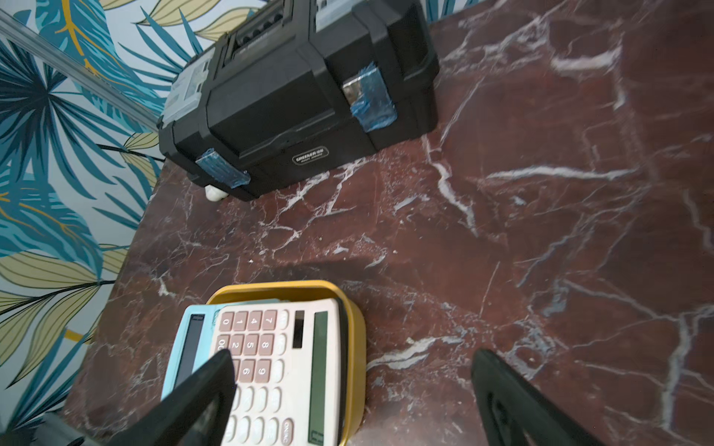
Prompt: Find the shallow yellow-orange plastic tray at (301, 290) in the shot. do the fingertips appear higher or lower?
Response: Lower

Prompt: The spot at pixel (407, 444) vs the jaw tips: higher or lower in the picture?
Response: Lower

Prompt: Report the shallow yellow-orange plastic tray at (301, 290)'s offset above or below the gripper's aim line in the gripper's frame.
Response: 126mm down

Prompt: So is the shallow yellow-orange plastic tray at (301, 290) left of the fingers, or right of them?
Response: Left

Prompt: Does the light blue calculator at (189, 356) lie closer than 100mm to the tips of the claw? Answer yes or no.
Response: No

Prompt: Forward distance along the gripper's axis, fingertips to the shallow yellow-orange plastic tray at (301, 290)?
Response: About 180mm

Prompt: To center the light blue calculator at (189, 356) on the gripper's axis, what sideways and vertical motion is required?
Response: 200mm left / 191mm down

